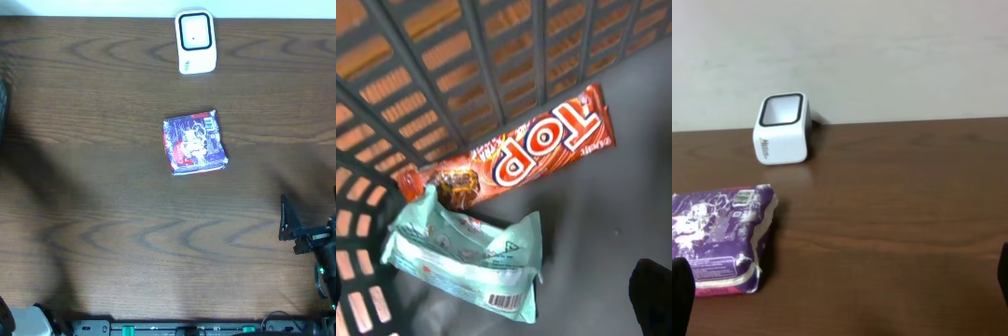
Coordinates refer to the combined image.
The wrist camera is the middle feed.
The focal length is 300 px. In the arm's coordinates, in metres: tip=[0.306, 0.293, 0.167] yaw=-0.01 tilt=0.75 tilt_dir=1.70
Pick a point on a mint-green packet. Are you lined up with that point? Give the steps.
Mint-green packet: at (462, 257)
Going straight down, the gripper lands at: (502, 266)
Gap right in the image ≈ -0.027 m
Gap up in the image ≈ 0.006 m
Image right, in the arm's axes = (cos(yaw), sin(yaw)) = (cos(-0.01), sin(-0.01)) = (1.000, -0.010)
Image up, in the arm's axes = (-sin(yaw), cos(yaw)) = (0.010, 1.000)
Move = gap right × image right + gap up × image up = -0.027 × (1.000, -0.010) + 0.006 × (0.010, 1.000) = (-0.027, 0.006) m
Target = tip + move = (0.306, 0.293) + (-0.027, 0.006) = (0.279, 0.299) m
Distance to move = √((-0.027)² + 0.006²) = 0.028 m
Lined up (within 0.02 m)? 0.028 ≥ 0.02, so no
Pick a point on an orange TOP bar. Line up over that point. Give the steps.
Orange TOP bar: at (538, 148)
Going straight down, the gripper lands at: (502, 266)
Gap right in the image ≈ 0.026 m
Gap up in the image ≈ 0.085 m
Image right, in the arm's axes = (cos(yaw), sin(yaw)) = (cos(-0.01), sin(-0.01)) = (1.000, -0.010)
Image up, in the arm's axes = (-sin(yaw), cos(yaw)) = (0.010, 1.000)
Move = gap right × image right + gap up × image up = 0.026 × (1.000, -0.010) + 0.085 × (0.010, 1.000) = (0.027, 0.085) m
Target = tip + move = (0.306, 0.293) + (0.027, 0.085) = (0.333, 0.378) m
Distance to move = √(0.027² + 0.085²) = 0.089 m
Already lined up (within 0.02 m)? 0.089 ≥ 0.02, so no
